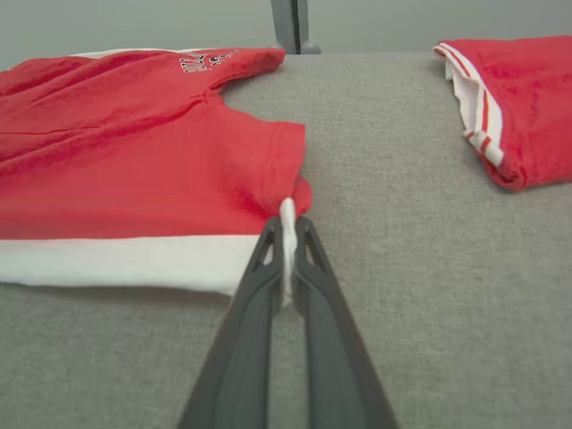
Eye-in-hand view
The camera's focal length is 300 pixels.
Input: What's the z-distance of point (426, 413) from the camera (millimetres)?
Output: 119 mm
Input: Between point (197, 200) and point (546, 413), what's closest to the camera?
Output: point (546, 413)
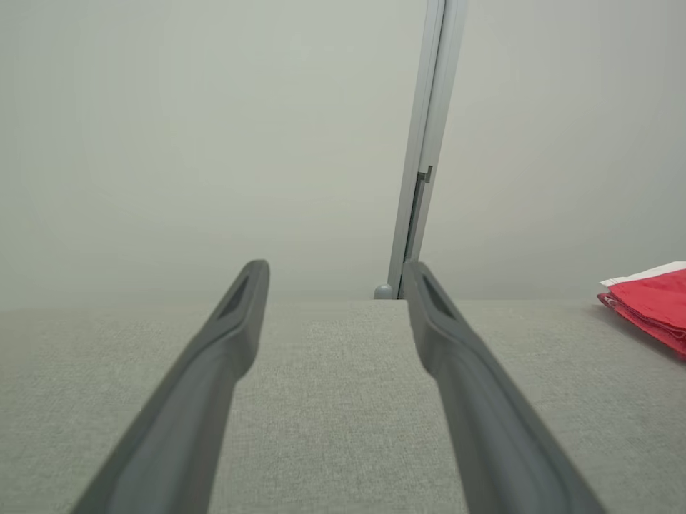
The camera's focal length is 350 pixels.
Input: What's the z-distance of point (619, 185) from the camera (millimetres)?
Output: 743 mm
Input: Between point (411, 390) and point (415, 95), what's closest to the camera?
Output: point (411, 390)
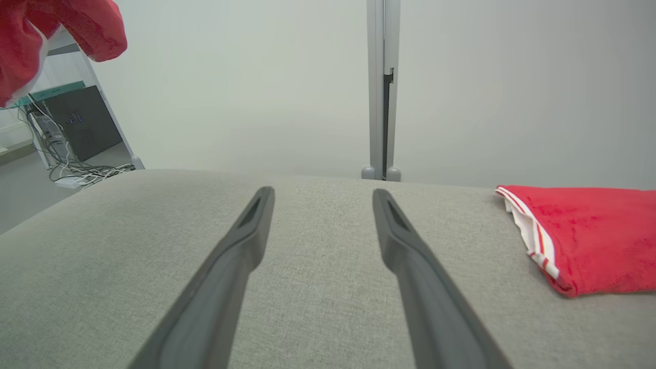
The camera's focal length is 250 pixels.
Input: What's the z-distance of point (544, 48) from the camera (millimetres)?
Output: 466 mm
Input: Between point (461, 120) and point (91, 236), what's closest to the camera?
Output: point (91, 236)
